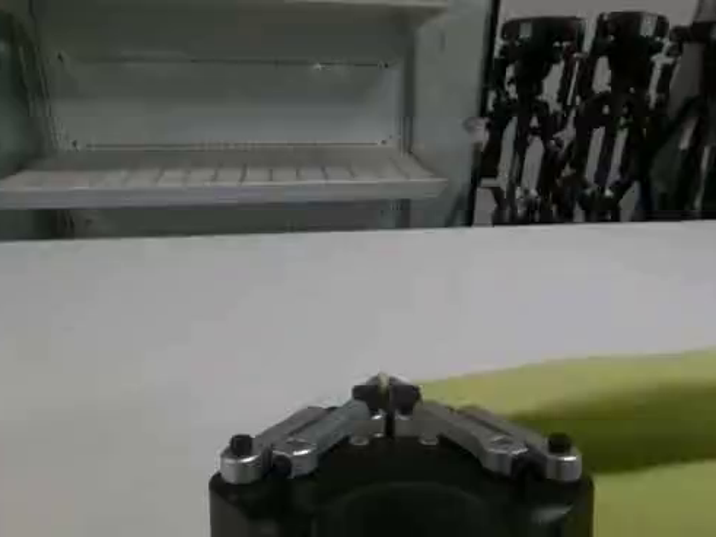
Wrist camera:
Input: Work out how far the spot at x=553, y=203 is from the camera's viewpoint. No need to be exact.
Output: 122 centimeters
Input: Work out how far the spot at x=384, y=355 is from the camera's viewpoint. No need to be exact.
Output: 33 centimeters
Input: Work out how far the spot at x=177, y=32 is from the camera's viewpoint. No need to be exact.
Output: 115 centimeters
